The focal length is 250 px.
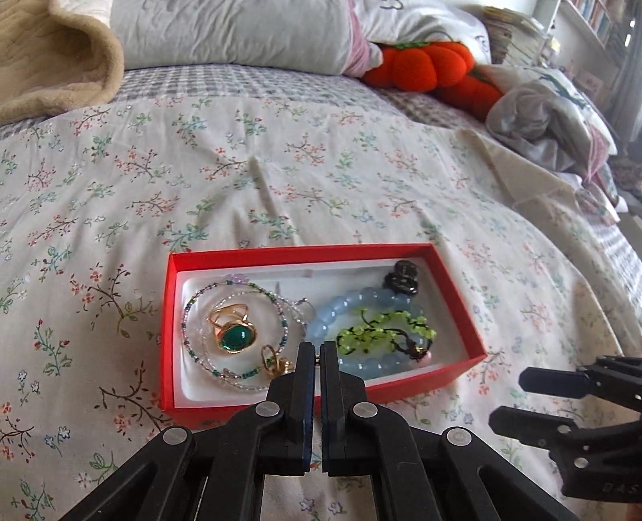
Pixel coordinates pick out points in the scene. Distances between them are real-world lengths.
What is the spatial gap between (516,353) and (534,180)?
373 millimetres

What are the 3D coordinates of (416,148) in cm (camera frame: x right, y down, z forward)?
(15.5, -20.2, 44.2)

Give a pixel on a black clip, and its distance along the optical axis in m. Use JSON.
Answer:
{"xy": [401, 276], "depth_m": 0.185}

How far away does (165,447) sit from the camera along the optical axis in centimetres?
5.7

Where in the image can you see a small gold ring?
(277,360)

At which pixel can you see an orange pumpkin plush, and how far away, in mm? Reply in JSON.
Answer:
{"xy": [429, 67], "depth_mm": 604}

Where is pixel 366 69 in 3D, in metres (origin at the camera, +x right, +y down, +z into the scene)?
(0.116, -0.528, 0.641)

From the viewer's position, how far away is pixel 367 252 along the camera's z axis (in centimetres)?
19.5

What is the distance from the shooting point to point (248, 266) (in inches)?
7.07

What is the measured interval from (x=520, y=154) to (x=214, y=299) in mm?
698

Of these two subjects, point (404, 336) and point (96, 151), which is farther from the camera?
point (96, 151)

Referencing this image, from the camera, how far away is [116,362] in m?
0.154

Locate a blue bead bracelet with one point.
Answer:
(341, 304)

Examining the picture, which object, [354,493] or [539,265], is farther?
[539,265]

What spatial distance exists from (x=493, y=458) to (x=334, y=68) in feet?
2.468

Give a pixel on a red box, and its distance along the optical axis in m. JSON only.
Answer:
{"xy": [176, 304], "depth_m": 0.153}

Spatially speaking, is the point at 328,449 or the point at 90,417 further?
the point at 90,417

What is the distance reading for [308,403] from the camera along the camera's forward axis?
0.264 feet

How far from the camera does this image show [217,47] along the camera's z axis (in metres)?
0.474

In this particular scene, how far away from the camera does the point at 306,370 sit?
9.4 centimetres

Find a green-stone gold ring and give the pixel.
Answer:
[235, 336]

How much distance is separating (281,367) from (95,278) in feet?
0.554

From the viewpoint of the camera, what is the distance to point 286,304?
17.8 centimetres
